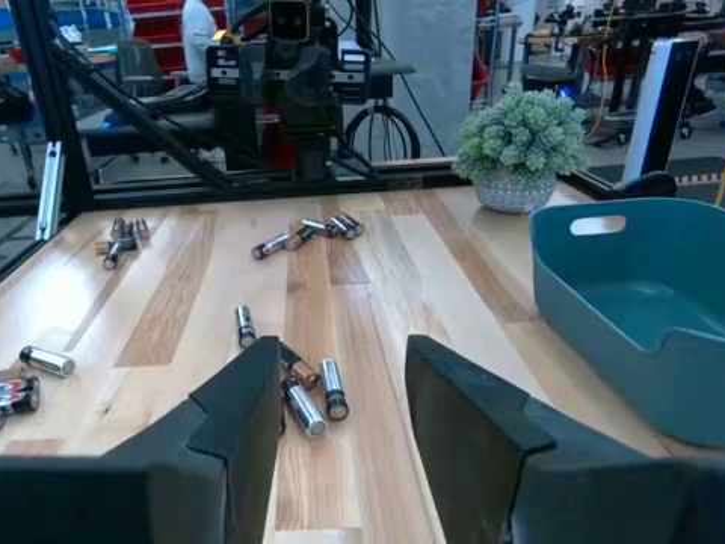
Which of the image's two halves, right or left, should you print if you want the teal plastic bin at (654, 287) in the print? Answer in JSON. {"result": "right"}
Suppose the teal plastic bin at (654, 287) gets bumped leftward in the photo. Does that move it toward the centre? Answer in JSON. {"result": "yes"}
